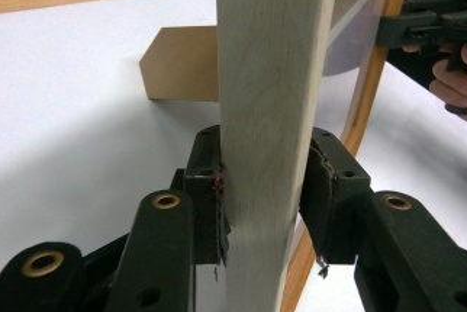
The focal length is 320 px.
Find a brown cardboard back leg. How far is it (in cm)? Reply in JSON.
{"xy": [179, 60], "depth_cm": 23.2}
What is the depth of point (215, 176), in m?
0.077
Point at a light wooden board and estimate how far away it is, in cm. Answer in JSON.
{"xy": [274, 0], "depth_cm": 6.0}
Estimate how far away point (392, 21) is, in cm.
23.3
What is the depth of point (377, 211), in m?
0.066
